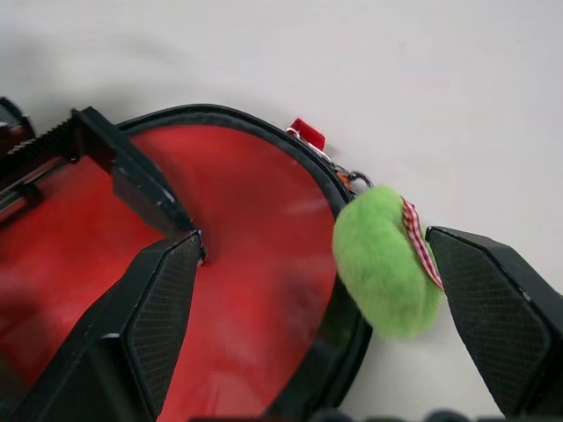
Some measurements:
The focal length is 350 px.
<question>Tell me whether the spot at pixel (525,362) is closer to the camera than the fuzzy green tag at (383,258). (yes/no)</question>
<answer>Yes</answer>
<question>Could you figure out which of the spot at pixel (351,355) and the spot at pixel (240,114) is farther away?</question>
<answer>The spot at pixel (240,114)</answer>
<question>Is the spot at pixel (17,283) nearer than 100 mm to the camera or not? (yes/no)</question>
<answer>No</answer>
<question>Find the depth of the spot at pixel (212,144). [millimeters]</question>
<answer>About 190 mm</answer>
<question>Which sits in front relative to the camera, the spot at pixel (155,297) or the spot at pixel (157,168)?</question>
<answer>The spot at pixel (155,297)</answer>
